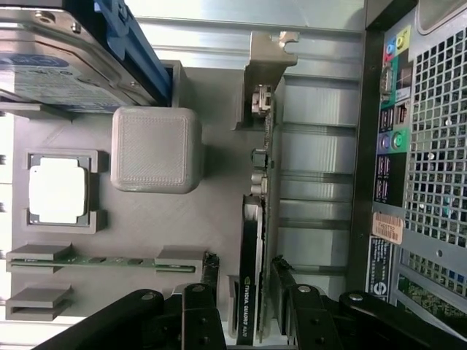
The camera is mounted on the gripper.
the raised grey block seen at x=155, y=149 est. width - 3.0 centimeters.
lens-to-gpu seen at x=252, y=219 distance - 16.3 centimeters.
